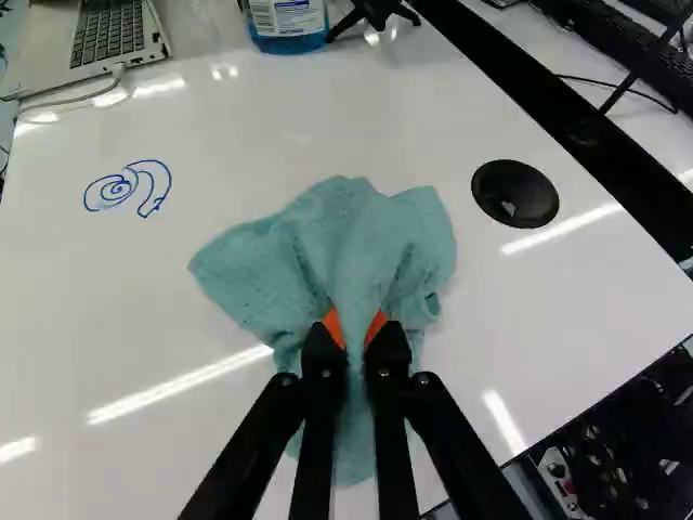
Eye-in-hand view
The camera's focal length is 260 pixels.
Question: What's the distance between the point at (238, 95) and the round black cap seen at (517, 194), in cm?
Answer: 34.8 cm

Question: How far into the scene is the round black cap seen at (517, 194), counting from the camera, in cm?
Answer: 26.5 cm

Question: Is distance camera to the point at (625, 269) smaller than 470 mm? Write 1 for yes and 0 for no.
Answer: 1

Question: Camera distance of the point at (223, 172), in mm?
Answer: 270 mm

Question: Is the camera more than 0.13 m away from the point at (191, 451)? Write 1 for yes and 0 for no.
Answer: 1

